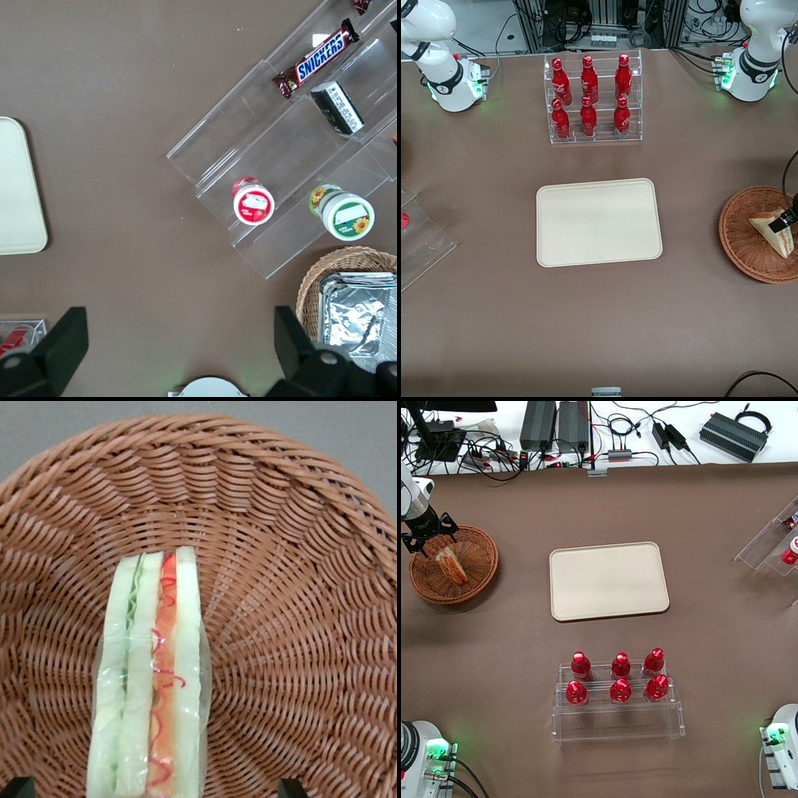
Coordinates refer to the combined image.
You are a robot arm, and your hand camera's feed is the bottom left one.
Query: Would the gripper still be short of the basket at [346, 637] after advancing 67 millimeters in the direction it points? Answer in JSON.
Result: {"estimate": true}
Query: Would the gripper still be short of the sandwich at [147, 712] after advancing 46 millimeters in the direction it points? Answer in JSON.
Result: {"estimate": false}
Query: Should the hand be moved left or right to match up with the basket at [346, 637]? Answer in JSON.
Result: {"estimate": "right"}
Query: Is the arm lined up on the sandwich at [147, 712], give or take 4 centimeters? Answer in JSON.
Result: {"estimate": true}
